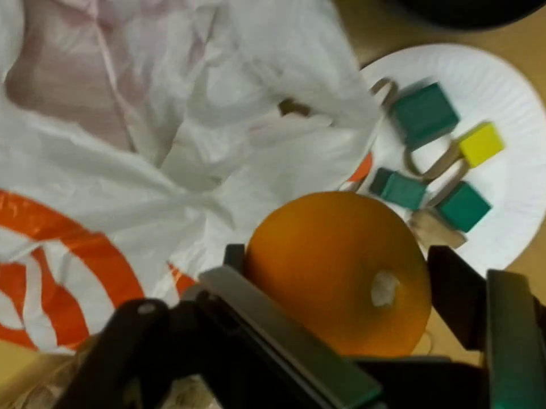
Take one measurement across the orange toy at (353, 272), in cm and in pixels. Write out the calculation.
Actual span ~ 7.1 cm
Opposite edges: (275, 211), (425, 329)
Apparent span = sqrt((425 - 275)**2 + (329 - 211)**2) = 191 px
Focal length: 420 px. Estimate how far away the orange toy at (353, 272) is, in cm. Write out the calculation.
Depth = focal length * actual span / apparent span = 420 * 7.1 / 191 = 15.6 cm
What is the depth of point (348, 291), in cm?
14.4
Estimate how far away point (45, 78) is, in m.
0.345
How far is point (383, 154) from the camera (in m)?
0.371
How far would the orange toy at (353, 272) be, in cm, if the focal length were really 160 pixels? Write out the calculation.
Depth = focal length * actual span / apparent span = 160 * 7.1 / 191 = 5.9 cm
